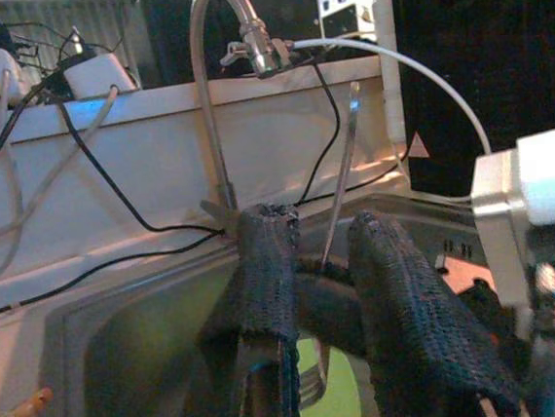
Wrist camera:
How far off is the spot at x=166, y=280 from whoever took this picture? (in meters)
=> 0.515 m
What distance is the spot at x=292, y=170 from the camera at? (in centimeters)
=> 69.5 cm
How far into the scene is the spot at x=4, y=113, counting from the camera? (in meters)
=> 0.448 m
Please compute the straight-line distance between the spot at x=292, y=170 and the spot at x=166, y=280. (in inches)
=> 11.6 in
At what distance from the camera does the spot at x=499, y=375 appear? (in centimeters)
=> 5.5 cm
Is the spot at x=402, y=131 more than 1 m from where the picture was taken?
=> Nope
